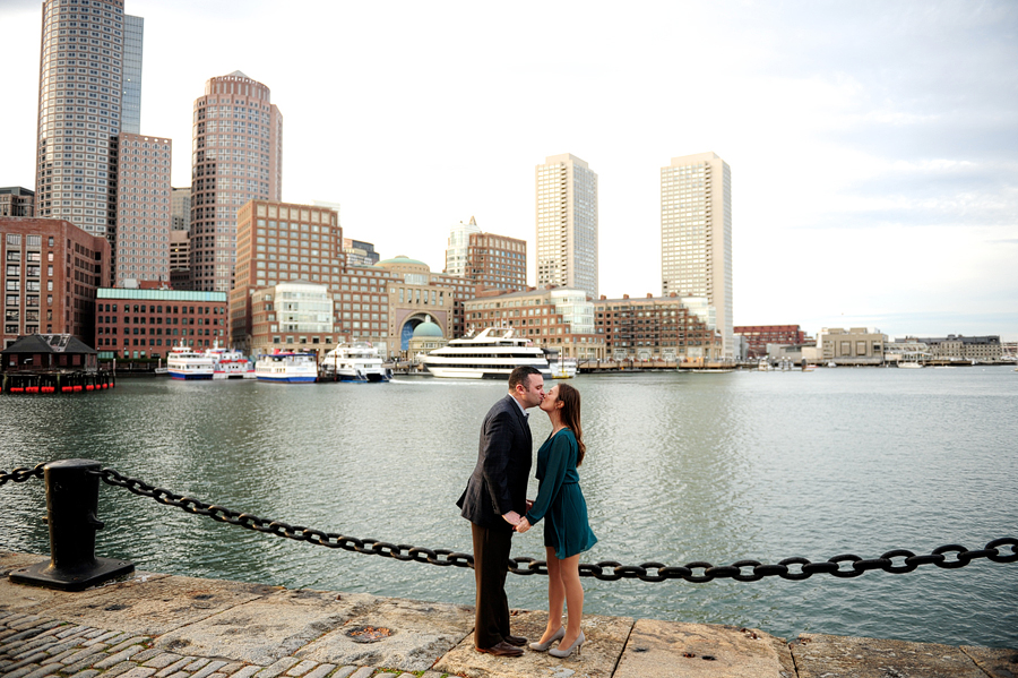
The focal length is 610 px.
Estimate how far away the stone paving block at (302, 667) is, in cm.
496.9
